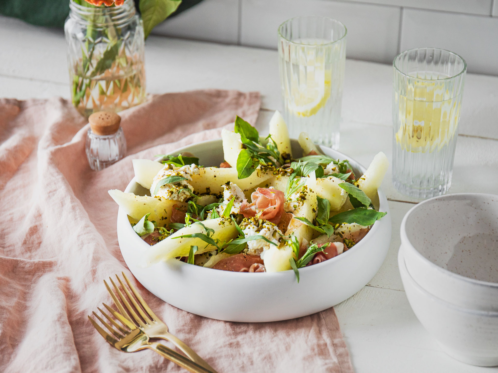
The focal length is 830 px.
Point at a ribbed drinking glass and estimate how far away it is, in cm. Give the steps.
Position in the image: (425, 119)
Edge pixels: (419, 197), (431, 47)
Size in pixels = √((431 - 419)² + (197 - 47)²) = 150 px
Actual size ≈ 15.3 cm
Distance = focal length · actual size / size in pixels = 830 · 15.3 / 150 = 84.7 cm
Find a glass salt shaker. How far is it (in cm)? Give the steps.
Position in the image: (104, 140)
Edge pixels: (102, 169), (107, 111)
Size in pixels = √((107 - 102)² + (169 - 111)²) = 58 px
Actual size ≈ 6.5 cm
Distance = focal length · actual size / size in pixels = 830 · 6.5 / 58 = 93.0 cm
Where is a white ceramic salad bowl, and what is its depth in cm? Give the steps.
Position in the image: (257, 286)
Edge pixels: (127, 264), (378, 268)
Size in pixels = √((378 - 127)² + (268 - 264)²) = 251 px
Actual size ≈ 21.1 cm
Distance = focal length · actual size / size in pixels = 830 · 21.1 / 251 = 69.8 cm
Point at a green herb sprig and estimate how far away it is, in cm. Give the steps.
Position in the image: (254, 149)
Edge pixels: (238, 116), (259, 164)
Size in pixels = √((259 - 238)² + (164 - 116)²) = 52 px
Actual size ≈ 5.1 cm
Distance = focal length · actual size / size in pixels = 830 · 5.1 / 52 = 81.4 cm
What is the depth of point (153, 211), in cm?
74.6
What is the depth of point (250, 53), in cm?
118.1
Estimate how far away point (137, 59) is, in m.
1.015
